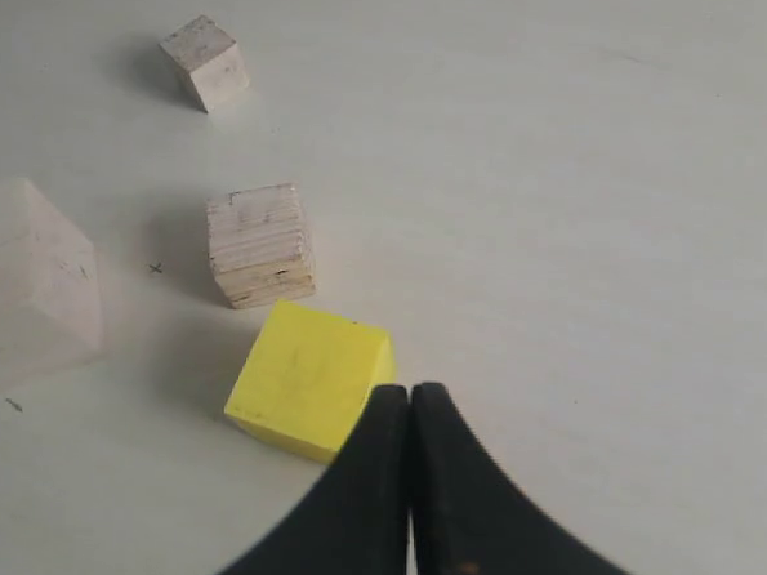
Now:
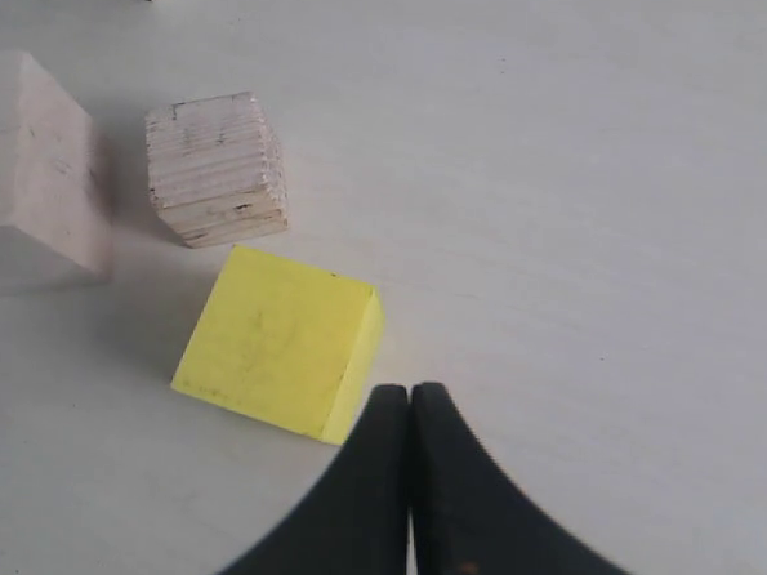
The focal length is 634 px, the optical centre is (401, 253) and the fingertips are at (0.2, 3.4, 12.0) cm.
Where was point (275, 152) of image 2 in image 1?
[306, 231]
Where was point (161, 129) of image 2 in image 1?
[220, 212]
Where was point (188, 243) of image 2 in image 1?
[234, 304]
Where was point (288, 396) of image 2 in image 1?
[318, 418]
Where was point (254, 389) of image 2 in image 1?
[291, 413]
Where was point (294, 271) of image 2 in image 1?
[324, 318]
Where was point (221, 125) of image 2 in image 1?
[267, 208]
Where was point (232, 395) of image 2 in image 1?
[273, 417]
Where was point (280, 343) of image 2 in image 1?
[312, 376]
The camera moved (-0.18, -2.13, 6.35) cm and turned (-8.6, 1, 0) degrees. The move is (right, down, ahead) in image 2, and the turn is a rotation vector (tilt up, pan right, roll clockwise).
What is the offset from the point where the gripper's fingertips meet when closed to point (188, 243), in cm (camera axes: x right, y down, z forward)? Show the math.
Match in image 1: (234, 304)
Lens distortion: small
Corrected for the turn = (234, 304) rotated by (8.6, -1, 0) degrees = (222, 209)
Shift in x = 222 − 188 = 34 px
Pixels from centre = 222 − 401 = -179 px
Depth = (focal length × move right − pixels from centre × move ahead) / shift = (634 × (-0.18) − (-179) × 6.35) / 34 = (-114.12 − (-1136.65)) / 34 = 1022.53 / 34 = 30.1 cm
Right of the camera = (x − centre x) × depth / focal length = (188 − 401) × 30.1 / 634 = -10.1 cm
Down from the camera = (y − centre y) × depth / focal length = (243 − 253) × 30.1 / 634 = -0.5 cm
From the fingertips = (right, down, depth) − fingertips = (-10.1, -0.5, 30.1) − (0.2, 3.4, 12.0) = (-10.3, -3.9, 18.1) cm
If I closed now, would that point be between the fingertips? no
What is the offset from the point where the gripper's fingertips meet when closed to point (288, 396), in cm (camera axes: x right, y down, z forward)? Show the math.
Match in image 1: (318, 418)
Lens distortion: small
Corrected for the turn = (318, 418) rotated by (8.6, -1, 0) degrees = (309, 320)
Shift in y = 320 − 396 = -76 px
Pixels from centre = 320 − 253 = 67 px
Depth = (focal length × move down − pixels from centre × move ahead) / shift = (634 × (-2.13) − 67 × 6.35) / (-76) = (-1350.42 − 425.45) / (-76) = -1775.87 / (-76) = 23.4 cm
Right of the camera = (x − centre x) × depth / focal length = (288 − 401) × 23.4 / 634 = -4.2 cm
Down from the camera = (y − centre y) × depth / focal length = (396 − 253) × 23.4 / 634 = 5.3 cm
From the fingertips = (right, down, depth) − fingertips = (-4.2, 5.3, 23.4) − (0.2, 3.4, 12.0) = (-4.4, 1.9, 11.4) cm
If I closed now, would that point be between the fingertips? no
